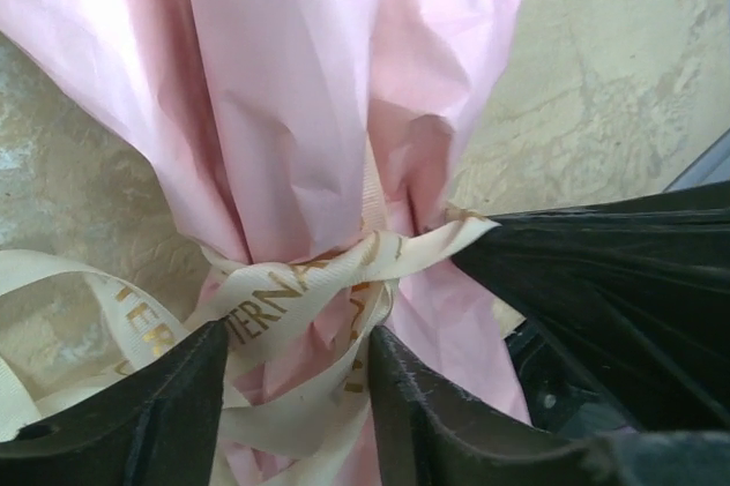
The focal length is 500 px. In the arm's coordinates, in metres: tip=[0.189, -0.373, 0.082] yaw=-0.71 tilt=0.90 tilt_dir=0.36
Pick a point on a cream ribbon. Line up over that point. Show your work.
Cream ribbon: at (269, 299)
Going straight down, the gripper lands at: (296, 333)
Error right in the picture ≈ -0.017 m
Error up in the picture ≈ 0.015 m
Picture right, in the arm's axes = (cos(yaw), sin(yaw)) = (cos(-0.71), sin(-0.71)) = (0.758, -0.652)
Picture up, in the arm's axes = (-sin(yaw), cos(yaw)) = (0.652, 0.758)
Move = error right · picture right + error up · picture up = -0.017 · (0.758, -0.652) + 0.015 · (0.652, 0.758) = (-0.003, 0.022) m
New position = tip + move = (0.189, -0.373) + (-0.003, 0.022) = (0.186, -0.351) m
Length of the move = √((-0.003)² + 0.022²) = 0.022 m
Lined up before the move (within 0.02 m)? 0.022 ≥ 0.02, so no
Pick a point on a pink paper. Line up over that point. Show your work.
Pink paper: at (241, 69)
Going straight down, the gripper lands at: (296, 333)
Error right in the picture ≈ -0.029 m
Error up in the picture ≈ 0.065 m
Picture right, in the arm's axes = (cos(yaw), sin(yaw)) = (cos(-0.71), sin(-0.71)) = (0.758, -0.652)
Picture up, in the arm's axes = (-sin(yaw), cos(yaw)) = (0.652, 0.758)
Move = error right · picture right + error up · picture up = -0.029 · (0.758, -0.652) + 0.065 · (0.652, 0.758) = (0.020, 0.068) m
New position = tip + move = (0.189, -0.373) + (0.020, 0.068) = (0.209, -0.305) m
Length of the move = √(0.020² + 0.068²) = 0.071 m
Lined up before the move (within 0.02 m)? 0.071 ≥ 0.02, so no
